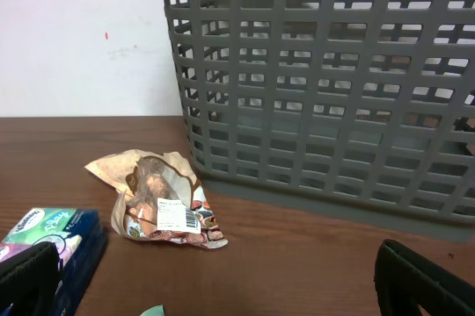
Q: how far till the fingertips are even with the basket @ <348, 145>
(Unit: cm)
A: About 18.1 centimeters
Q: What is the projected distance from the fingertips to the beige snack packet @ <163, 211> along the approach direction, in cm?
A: About 18.8 centimeters
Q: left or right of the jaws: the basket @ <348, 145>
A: Right
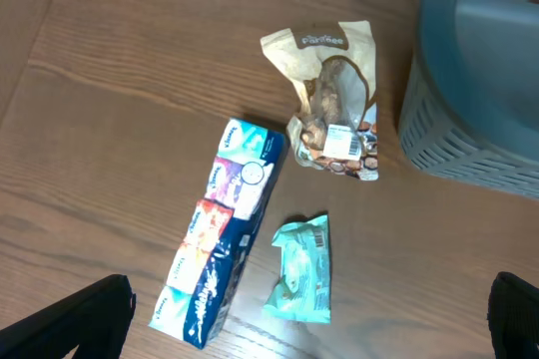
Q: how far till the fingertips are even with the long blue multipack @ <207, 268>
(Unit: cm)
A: About 21.5 centimeters
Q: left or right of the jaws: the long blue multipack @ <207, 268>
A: Left
